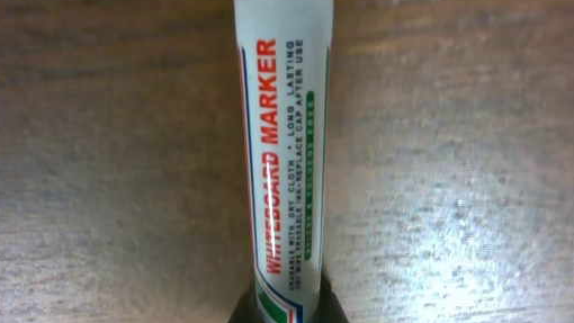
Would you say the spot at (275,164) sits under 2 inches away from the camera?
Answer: no
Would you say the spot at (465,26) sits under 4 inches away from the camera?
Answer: yes
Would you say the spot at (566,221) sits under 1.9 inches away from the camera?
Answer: no
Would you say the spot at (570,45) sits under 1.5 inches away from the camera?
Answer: no
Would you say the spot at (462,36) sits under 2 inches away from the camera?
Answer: no
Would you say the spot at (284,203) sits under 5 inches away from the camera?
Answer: yes
